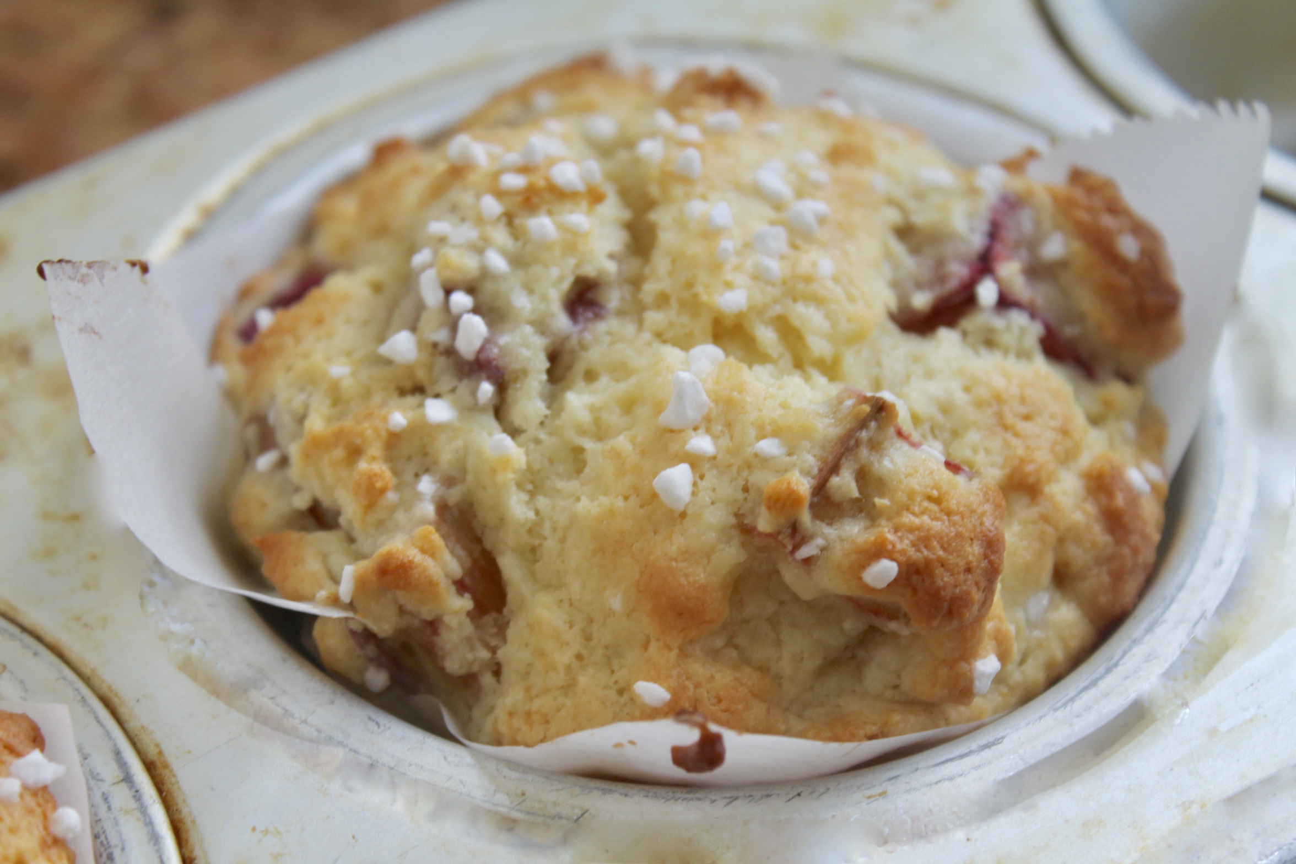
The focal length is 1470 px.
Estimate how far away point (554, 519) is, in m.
0.108
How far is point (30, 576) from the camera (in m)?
0.118
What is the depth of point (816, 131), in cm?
13.0
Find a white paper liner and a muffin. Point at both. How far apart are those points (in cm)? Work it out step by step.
White paper liner: pixel (199, 426), depth ≈ 12.2 cm
Muffin: pixel (705, 414), depth ≈ 10.6 cm
Difference in the image plane ≈ 4.1 cm
Depth difference = 12.2 - 10.6 = 1.6 cm
Distance = √(difference in the image plane² + depth difference²) = √(4.1² + 1.6²) = 4.4 cm
